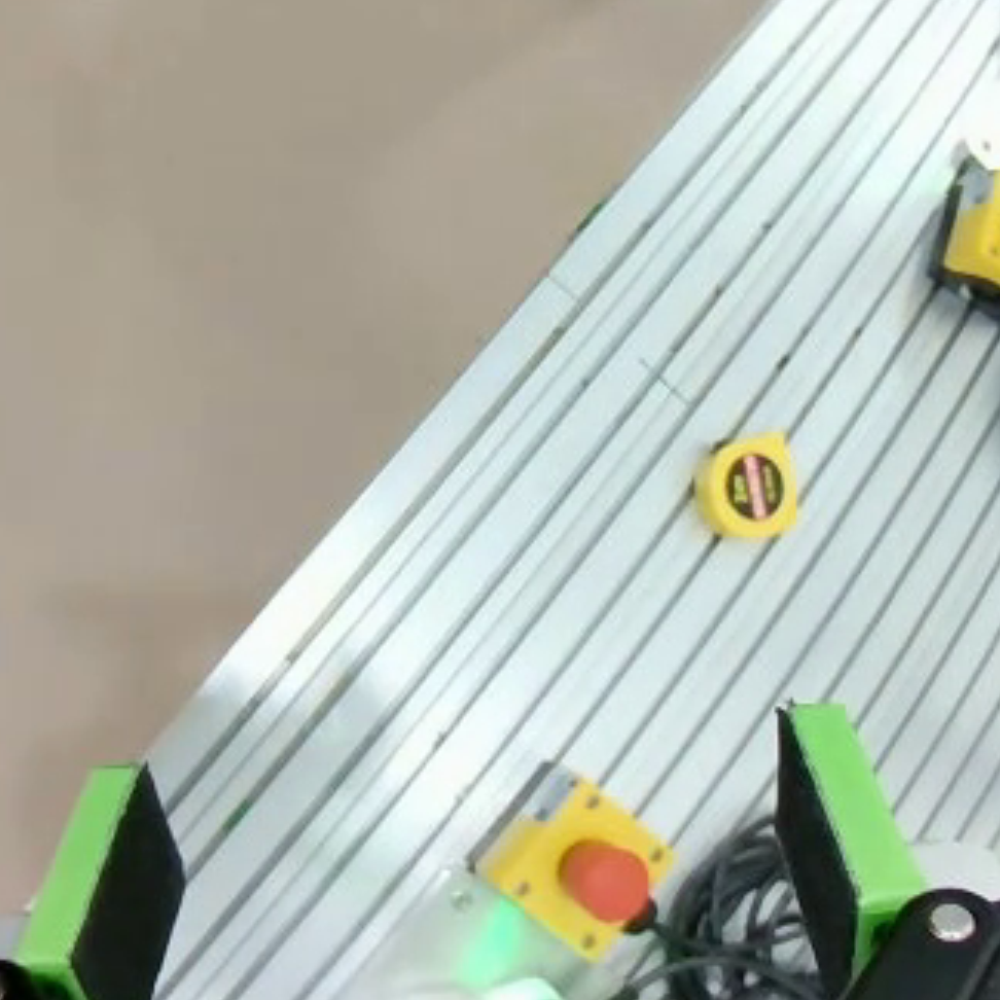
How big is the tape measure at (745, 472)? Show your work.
Real span ≈ 5.9 cm
Opposite edges: (745, 436), (745, 538)
Span in the image = 538 − 436 = 102 px
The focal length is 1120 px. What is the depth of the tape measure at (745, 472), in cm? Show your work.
Distance from the camera = focal length × real span ÷ span in the image = 1120 × 5.9 ÷ 102 = 64.8 cm
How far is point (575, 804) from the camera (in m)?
0.556
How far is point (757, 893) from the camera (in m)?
0.613
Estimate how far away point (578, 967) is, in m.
0.582
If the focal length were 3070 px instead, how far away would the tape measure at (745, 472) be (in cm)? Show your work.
Distance from the camera = focal length × real span ÷ span in the image = 3070 × 5.9 ÷ 102 = 177.6 cm
